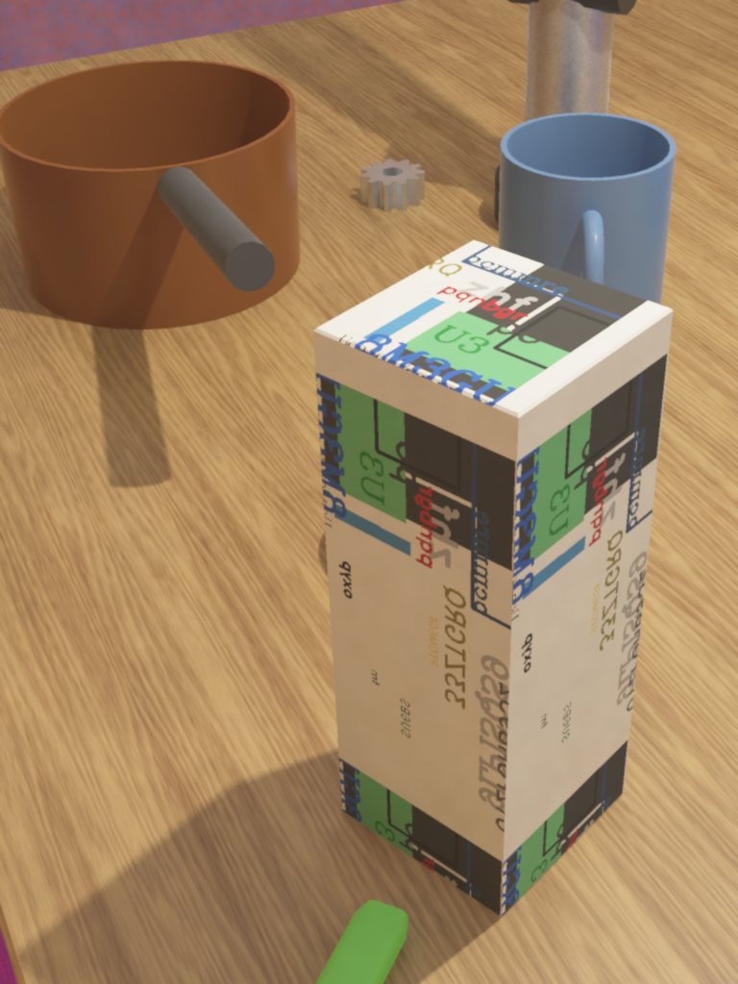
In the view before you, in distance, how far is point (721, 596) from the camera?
0.609 metres

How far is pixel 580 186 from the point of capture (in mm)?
700

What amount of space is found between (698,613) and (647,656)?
3.6 centimetres

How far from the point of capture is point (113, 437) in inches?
28.45

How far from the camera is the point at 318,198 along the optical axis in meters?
0.947

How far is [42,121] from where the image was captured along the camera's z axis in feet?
2.856

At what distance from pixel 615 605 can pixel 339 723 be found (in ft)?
0.341

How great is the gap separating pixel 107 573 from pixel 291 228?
0.943 ft

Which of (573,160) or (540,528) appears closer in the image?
(540,528)

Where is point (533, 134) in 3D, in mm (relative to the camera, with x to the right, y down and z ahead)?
(87, -188, 764)

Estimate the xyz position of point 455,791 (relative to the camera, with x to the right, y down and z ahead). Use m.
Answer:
(0.028, 0.095, 0.463)

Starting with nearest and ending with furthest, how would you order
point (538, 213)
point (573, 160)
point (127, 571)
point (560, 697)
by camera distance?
point (560, 697)
point (127, 571)
point (538, 213)
point (573, 160)

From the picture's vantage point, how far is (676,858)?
0.497 meters

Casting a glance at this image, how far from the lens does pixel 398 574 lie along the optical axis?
0.430m

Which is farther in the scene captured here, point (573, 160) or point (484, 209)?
point (484, 209)

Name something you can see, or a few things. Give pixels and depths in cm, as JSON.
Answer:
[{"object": "mug", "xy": [589, 208], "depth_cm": 70.6}, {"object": "pot", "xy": [126, 218], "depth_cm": 77.0}]

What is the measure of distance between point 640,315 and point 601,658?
117 mm

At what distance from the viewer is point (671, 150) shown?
724mm
